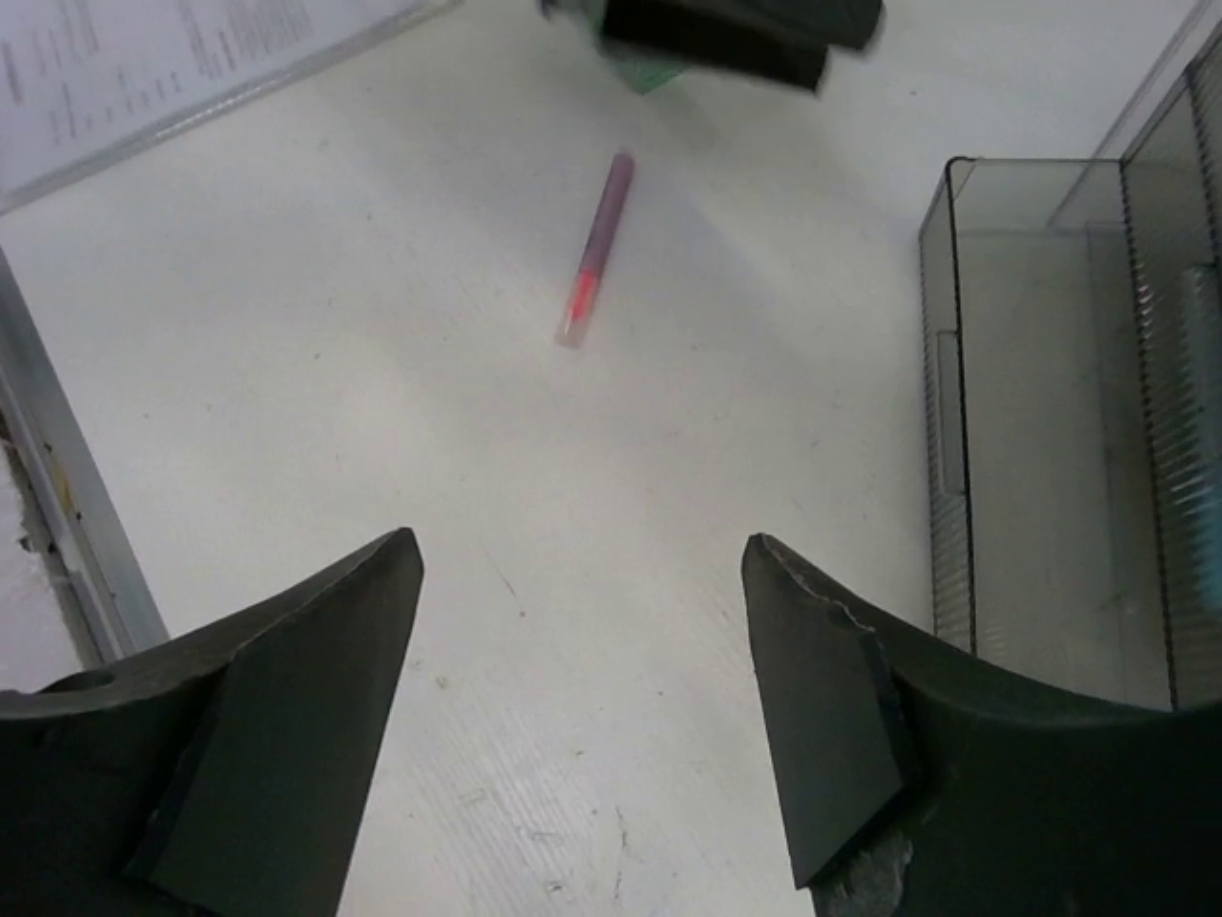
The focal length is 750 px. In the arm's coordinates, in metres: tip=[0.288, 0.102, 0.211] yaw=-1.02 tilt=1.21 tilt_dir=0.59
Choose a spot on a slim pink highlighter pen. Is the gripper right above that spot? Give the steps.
Slim pink highlighter pen: pixel (604, 228)
Spot straight below the gripper: (646, 647)
Error right in the image ≈ -0.021 m
Error up in the image ≈ 0.220 m
Image right, in the arm's axes = (cos(yaw), sin(yaw)) = (cos(-1.02), sin(-1.02)) = (0.523, -0.852)
Image up, in the arm's axes = (-sin(yaw), cos(yaw)) = (0.852, 0.523)
Move = error right × image right + error up × image up = -0.021 × (0.523, -0.852) + 0.220 × (0.852, 0.523) = (0.176, 0.133) m
Target = tip + move = (0.288, 0.102) + (0.176, 0.133) = (0.464, 0.235) m
Distance to move = √(0.176² + 0.133²) = 0.221 m
Lined up (within 0.02 m)? 0.221 ≥ 0.02, so no
